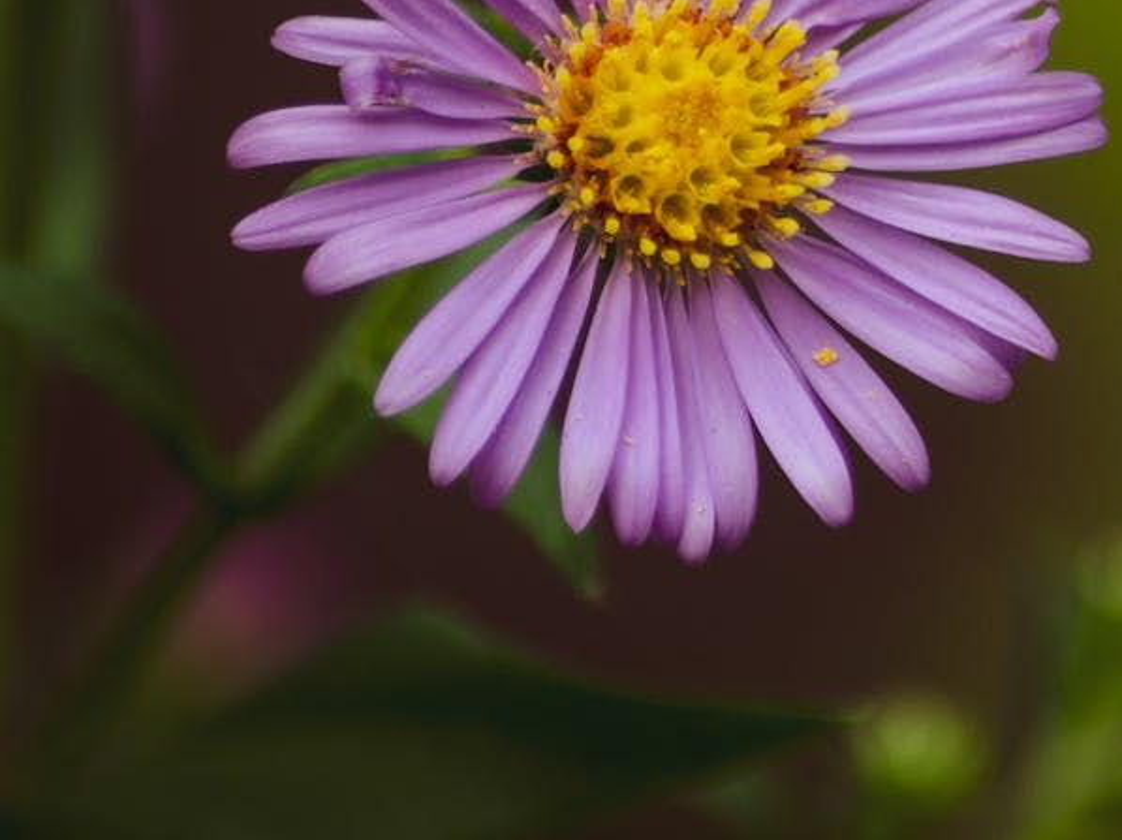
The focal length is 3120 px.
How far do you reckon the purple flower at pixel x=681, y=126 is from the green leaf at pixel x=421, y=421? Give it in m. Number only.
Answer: 0.015
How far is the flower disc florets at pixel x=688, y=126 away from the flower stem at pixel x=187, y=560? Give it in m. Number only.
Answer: 0.026
